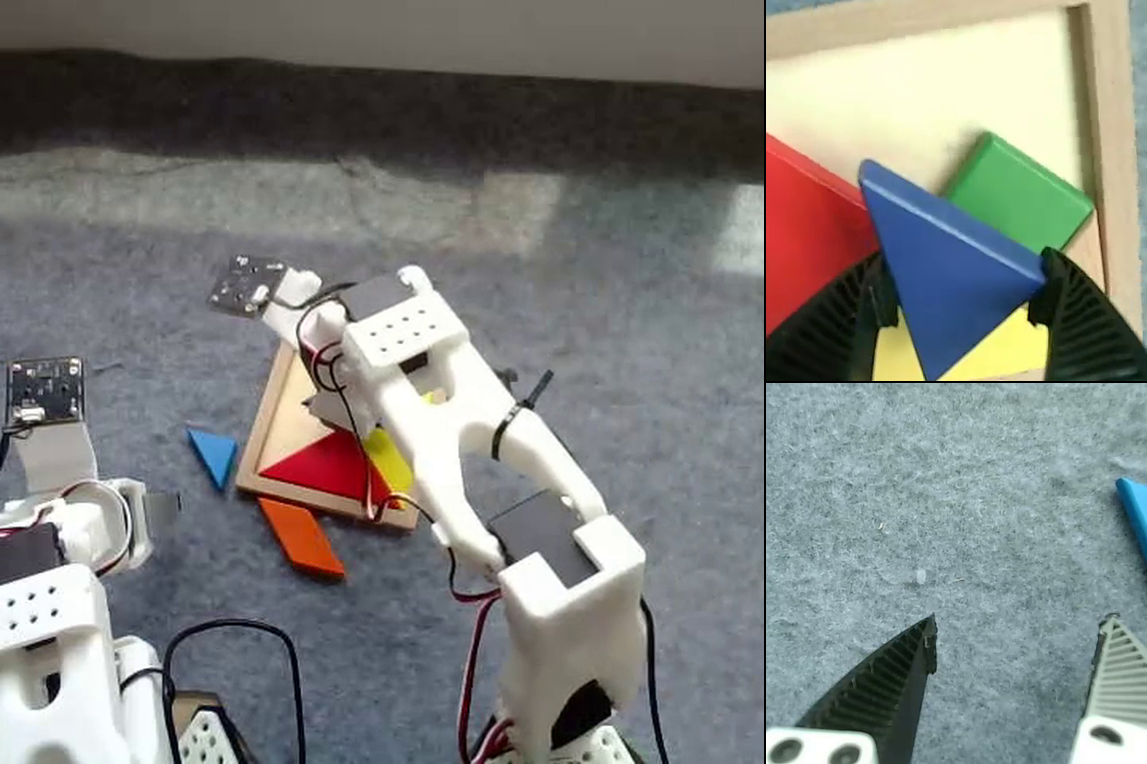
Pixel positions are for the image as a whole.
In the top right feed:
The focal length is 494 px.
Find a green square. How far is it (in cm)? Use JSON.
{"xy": [1023, 201], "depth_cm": 13.3}
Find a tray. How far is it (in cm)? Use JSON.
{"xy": [886, 14], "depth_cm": 11.6}
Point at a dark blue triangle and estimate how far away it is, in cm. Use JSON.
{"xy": [953, 261], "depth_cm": 10.5}
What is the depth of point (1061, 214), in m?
0.135
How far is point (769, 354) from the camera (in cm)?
8.6
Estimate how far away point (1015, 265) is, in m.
0.107
